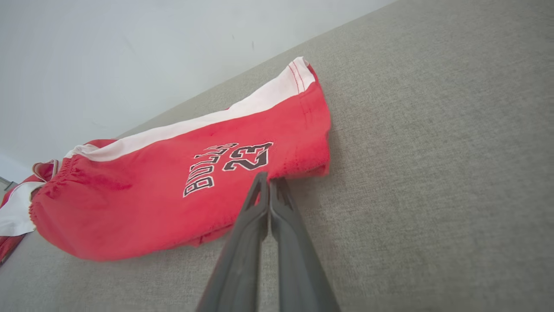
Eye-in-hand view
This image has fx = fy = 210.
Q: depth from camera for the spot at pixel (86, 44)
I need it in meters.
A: Roughly 0.498 m.
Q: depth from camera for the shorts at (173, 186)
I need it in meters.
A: Roughly 0.183 m.
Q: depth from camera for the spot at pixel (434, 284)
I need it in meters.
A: Roughly 0.088 m.
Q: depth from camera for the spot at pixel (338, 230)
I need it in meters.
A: Roughly 0.118 m.
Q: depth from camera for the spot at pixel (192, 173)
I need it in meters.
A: Roughly 0.170 m.
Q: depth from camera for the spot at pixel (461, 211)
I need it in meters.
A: Roughly 0.098 m.
